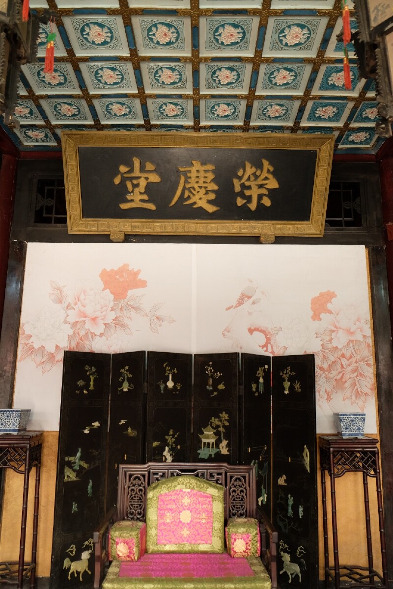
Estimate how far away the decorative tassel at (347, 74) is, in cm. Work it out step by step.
Endpoints: (346, 54), (348, 90)
Actual span ≈ 18.2 cm
Span in the image = √((348 - 346)² + (90 - 54)²) = 36 px
Focal length ≈ 440 px
Distance from the camera = focal length · actual span / span in the image = 440 · 18.2 / 36 = 222.4 cm
